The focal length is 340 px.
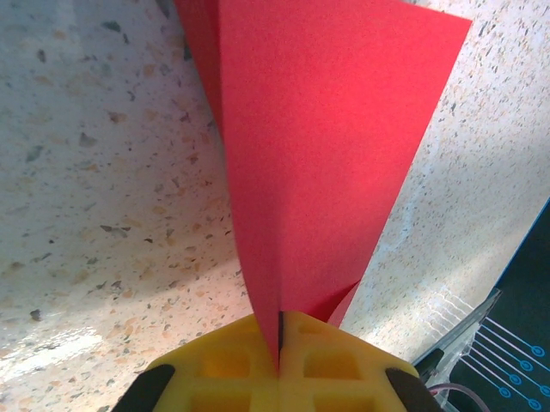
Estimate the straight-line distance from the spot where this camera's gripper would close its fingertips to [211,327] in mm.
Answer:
36

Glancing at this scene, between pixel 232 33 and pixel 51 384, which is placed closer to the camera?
pixel 232 33

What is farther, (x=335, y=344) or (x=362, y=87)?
(x=362, y=87)

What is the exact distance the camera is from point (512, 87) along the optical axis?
18.7cm

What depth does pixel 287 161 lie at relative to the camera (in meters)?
0.09

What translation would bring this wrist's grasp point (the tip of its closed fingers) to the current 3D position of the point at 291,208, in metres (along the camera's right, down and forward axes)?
(0.004, -0.033, 0.007)

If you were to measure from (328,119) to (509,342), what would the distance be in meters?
0.66

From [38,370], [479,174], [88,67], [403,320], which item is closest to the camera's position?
[88,67]

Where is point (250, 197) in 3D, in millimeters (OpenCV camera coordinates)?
(-6, -2, 86)

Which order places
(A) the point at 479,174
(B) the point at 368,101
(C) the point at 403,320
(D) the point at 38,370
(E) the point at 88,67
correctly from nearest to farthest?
(E) the point at 88,67
(D) the point at 38,370
(B) the point at 368,101
(A) the point at 479,174
(C) the point at 403,320

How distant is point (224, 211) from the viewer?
0.10 m

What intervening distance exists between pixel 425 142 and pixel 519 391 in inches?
25.06

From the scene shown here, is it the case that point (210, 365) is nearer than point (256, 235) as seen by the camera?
Yes

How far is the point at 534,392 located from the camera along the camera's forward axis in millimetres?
543

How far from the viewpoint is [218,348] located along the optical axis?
0.07 m

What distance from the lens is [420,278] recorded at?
24.9cm

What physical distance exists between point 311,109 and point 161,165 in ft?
0.13

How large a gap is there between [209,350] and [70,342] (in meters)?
0.04

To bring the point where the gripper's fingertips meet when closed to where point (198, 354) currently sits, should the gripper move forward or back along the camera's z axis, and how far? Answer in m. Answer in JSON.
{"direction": "back", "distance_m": 0.026}

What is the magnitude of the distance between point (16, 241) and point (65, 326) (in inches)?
1.09

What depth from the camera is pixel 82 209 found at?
2.80 inches

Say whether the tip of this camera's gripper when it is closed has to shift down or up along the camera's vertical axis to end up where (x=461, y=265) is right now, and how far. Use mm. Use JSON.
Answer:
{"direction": "down", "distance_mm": 22}

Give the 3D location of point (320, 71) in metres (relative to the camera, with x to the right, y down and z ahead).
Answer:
(0.012, -0.034, 0.085)

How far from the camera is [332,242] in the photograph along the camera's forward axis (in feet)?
0.41

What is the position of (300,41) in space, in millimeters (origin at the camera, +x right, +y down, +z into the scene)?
(6, -38, 77)

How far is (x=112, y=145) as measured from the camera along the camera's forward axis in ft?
0.23

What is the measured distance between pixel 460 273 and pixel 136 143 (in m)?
0.34
